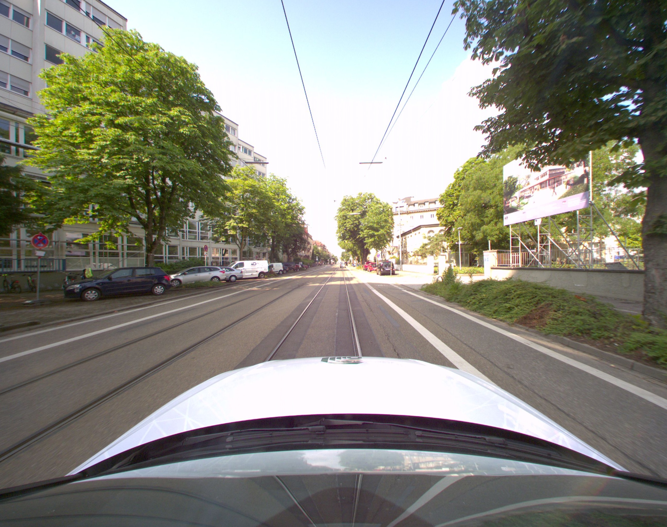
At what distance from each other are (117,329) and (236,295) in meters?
6.35

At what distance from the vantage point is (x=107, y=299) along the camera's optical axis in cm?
1141

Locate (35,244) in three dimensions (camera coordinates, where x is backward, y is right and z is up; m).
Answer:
(-17.35, -21.01, 1.23)

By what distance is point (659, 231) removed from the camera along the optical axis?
28.9 ft

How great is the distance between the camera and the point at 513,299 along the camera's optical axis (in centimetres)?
699

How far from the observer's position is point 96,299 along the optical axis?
1152cm

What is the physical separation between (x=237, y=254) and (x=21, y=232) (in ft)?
109

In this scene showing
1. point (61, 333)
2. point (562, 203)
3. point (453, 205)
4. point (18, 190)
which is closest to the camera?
point (61, 333)

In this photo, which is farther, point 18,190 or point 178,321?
point 18,190

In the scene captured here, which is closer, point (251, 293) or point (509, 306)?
point (509, 306)

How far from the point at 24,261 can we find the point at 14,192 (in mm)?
9969

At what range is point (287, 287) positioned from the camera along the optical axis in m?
15.4

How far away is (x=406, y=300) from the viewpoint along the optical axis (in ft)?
32.2

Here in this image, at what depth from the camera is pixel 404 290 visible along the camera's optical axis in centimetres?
1347

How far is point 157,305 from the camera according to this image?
9951 mm

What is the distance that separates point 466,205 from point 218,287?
24988 mm

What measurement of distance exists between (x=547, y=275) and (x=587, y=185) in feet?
25.8

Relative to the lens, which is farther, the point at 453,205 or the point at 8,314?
the point at 453,205

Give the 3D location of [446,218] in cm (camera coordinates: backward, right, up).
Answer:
(-3644, 1584, 633)

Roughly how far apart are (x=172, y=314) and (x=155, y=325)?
1.35 metres

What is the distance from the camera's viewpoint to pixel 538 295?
6.62 m

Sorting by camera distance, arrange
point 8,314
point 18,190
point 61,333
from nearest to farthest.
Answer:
1. point 61,333
2. point 8,314
3. point 18,190

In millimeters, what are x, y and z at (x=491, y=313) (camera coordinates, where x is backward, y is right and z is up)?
(-7241, 4445, -1478)
